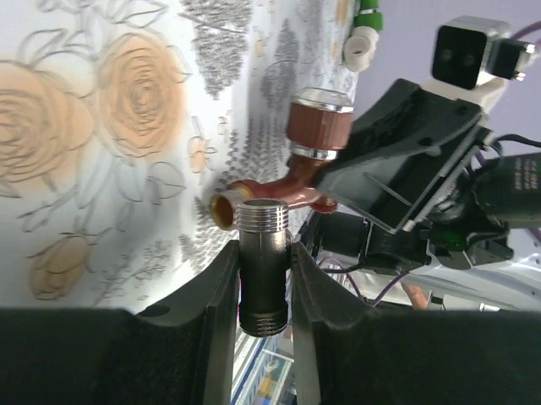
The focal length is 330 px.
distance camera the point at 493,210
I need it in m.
0.271 m.
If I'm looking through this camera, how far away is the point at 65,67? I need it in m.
0.080 m.
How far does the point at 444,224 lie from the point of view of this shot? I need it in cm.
32.8 cm.
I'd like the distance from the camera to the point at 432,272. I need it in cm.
44.6 cm.
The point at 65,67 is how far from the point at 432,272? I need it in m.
0.471 m.
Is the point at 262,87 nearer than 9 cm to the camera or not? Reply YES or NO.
NO.
